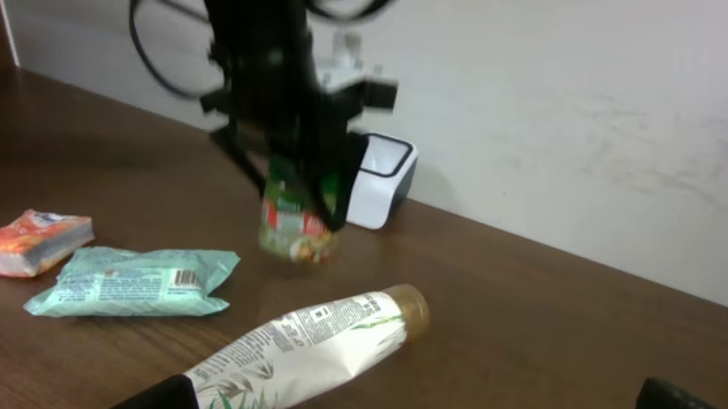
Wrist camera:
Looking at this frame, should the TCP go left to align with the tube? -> Yes.
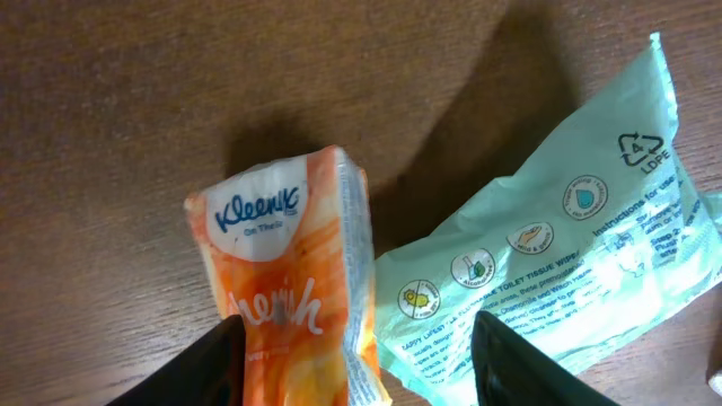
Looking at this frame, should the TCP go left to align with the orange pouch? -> Yes.
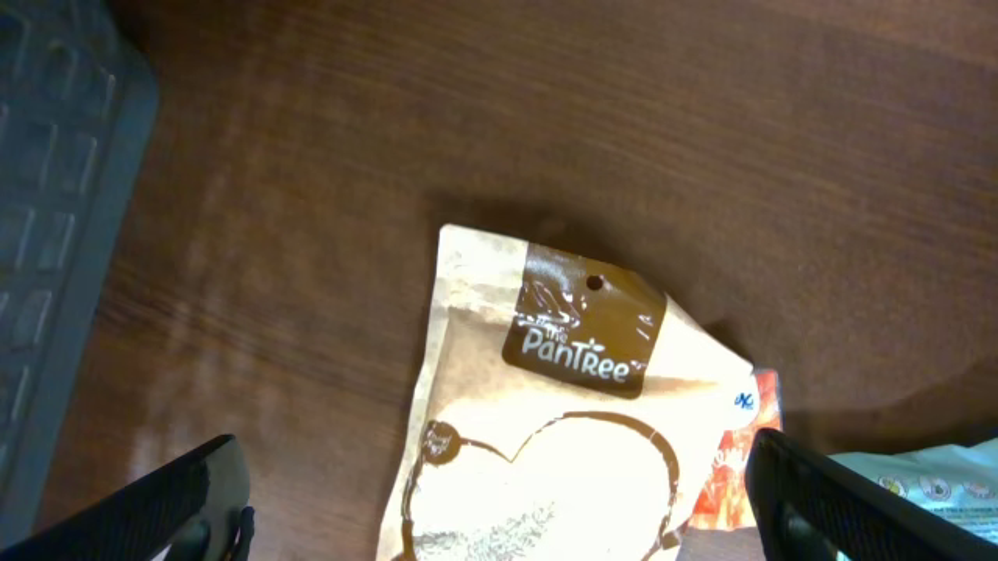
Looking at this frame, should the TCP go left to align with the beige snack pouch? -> No.
